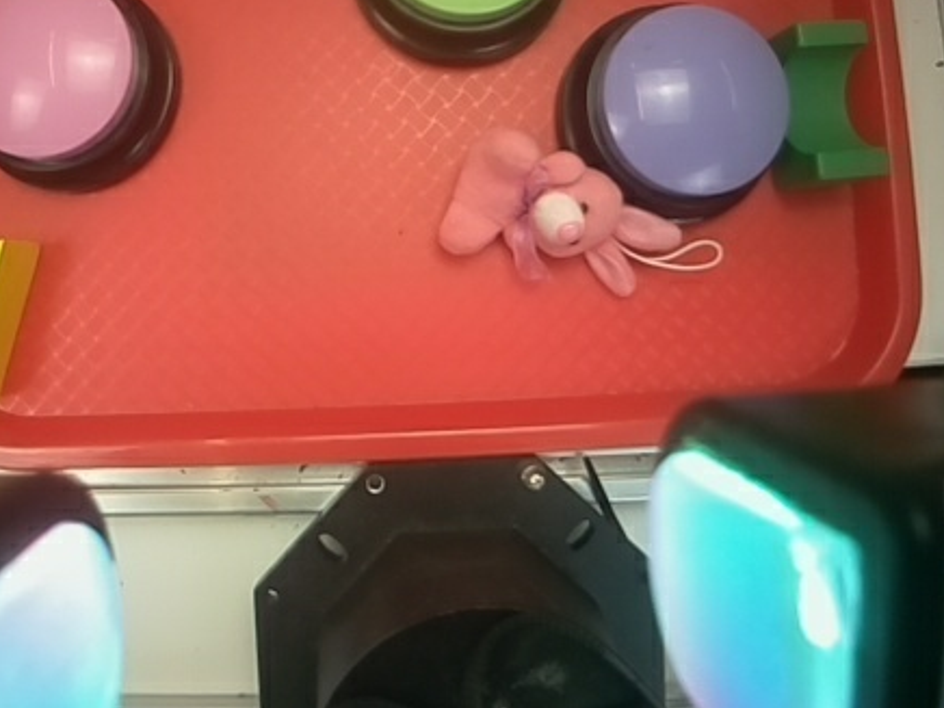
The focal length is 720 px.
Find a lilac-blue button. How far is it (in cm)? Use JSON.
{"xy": [685, 102], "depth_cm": 25.5}
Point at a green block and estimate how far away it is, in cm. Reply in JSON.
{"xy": [826, 98], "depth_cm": 27.0}
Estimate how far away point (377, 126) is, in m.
0.290
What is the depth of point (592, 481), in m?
0.272
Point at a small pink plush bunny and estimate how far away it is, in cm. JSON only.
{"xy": [551, 213], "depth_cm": 25.4}
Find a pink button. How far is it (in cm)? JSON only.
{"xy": [55, 68], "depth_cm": 25.8}
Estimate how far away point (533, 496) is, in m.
0.268
